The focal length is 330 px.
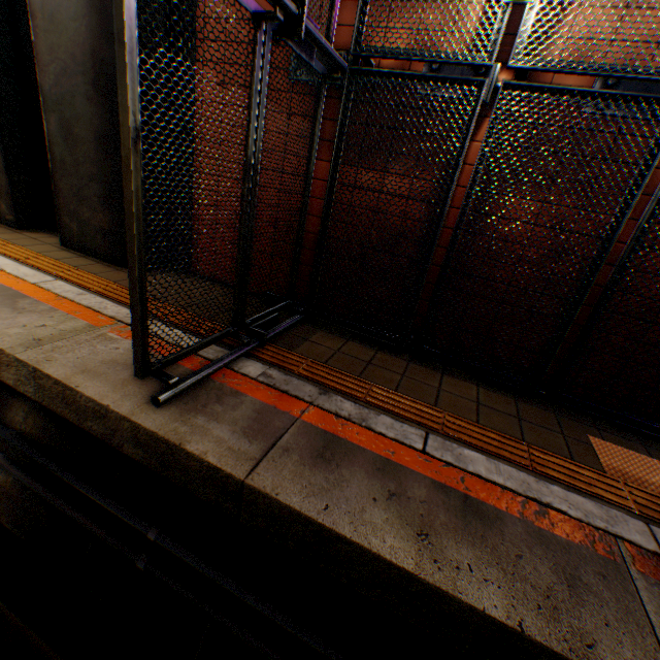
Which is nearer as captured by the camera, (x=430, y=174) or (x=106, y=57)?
(x=430, y=174)

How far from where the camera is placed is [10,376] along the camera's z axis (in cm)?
252

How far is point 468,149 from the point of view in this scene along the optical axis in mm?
2961

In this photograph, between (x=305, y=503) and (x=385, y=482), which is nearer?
(x=305, y=503)

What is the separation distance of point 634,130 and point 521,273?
1.22 metres

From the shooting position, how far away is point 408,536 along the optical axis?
168 centimetres

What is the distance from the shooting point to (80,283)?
3.64m

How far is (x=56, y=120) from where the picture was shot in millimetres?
4008

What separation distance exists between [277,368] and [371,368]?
909mm

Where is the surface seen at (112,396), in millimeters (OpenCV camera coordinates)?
(-1440, 441, 2189)

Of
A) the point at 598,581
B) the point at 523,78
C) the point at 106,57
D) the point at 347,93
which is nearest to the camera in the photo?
the point at 598,581

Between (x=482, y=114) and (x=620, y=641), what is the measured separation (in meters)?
3.50

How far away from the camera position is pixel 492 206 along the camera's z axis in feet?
9.93

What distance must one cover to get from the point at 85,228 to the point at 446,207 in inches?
179

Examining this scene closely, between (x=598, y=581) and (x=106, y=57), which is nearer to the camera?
(x=598, y=581)

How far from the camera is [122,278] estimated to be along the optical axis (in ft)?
13.2

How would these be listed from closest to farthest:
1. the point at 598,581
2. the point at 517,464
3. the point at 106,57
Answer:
the point at 598,581, the point at 517,464, the point at 106,57

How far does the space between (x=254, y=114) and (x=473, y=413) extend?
2899mm

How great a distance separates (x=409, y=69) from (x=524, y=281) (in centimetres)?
214

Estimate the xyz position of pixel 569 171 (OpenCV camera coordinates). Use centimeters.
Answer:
(199, -131, 274)

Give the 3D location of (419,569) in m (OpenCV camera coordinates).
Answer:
(0.42, 1.12, 1.54)

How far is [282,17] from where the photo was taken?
2070 mm

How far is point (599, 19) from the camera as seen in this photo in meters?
2.41
